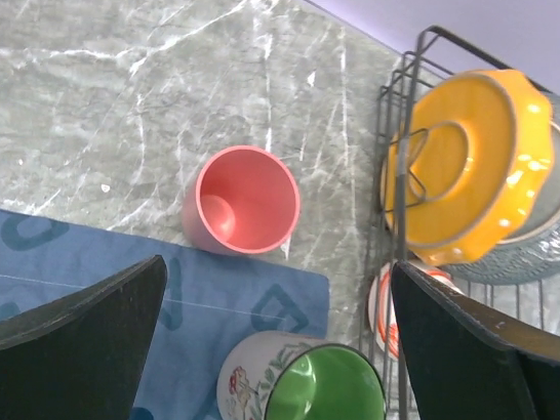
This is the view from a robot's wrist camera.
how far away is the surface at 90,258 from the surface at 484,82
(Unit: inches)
14.5 in
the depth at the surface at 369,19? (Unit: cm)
50.2 cm
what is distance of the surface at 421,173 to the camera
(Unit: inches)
15.7 in
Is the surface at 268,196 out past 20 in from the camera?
no
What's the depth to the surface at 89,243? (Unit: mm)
330 mm
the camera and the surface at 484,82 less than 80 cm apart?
yes
